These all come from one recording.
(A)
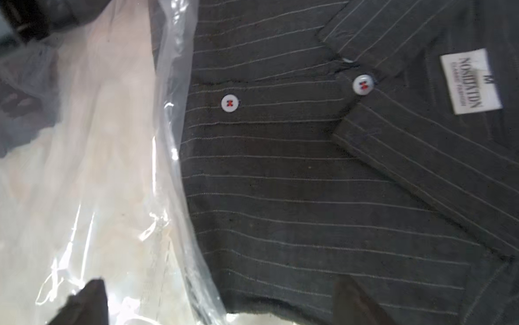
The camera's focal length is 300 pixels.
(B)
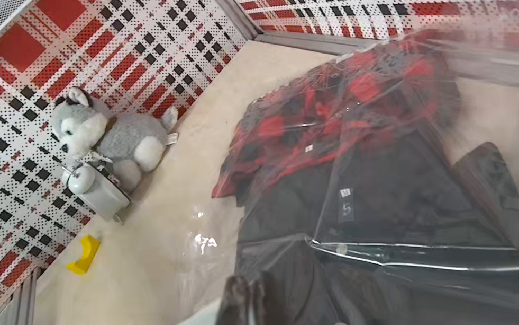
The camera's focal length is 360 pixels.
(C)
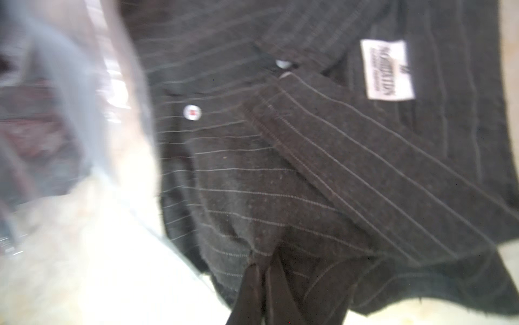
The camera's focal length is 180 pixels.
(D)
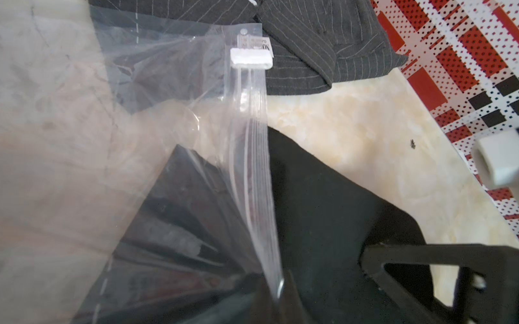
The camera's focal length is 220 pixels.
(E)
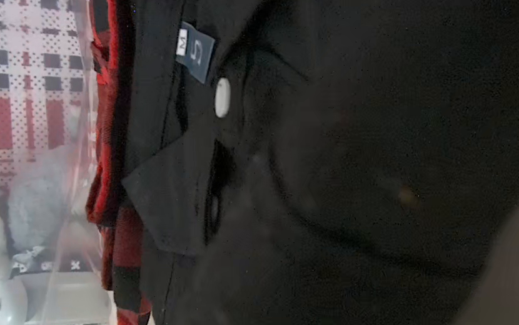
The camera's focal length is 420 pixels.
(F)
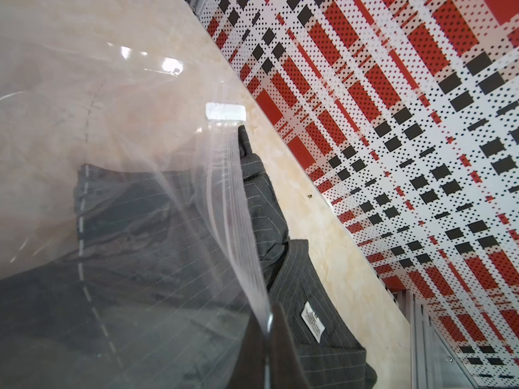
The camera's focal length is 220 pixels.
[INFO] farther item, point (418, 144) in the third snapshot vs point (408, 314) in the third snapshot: point (408, 314) in the third snapshot
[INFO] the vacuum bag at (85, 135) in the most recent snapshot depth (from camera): 185 millimeters
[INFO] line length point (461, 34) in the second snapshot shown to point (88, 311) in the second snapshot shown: 701 millimeters
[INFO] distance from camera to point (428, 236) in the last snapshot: 406 millimeters
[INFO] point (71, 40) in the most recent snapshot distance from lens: 208 millimeters
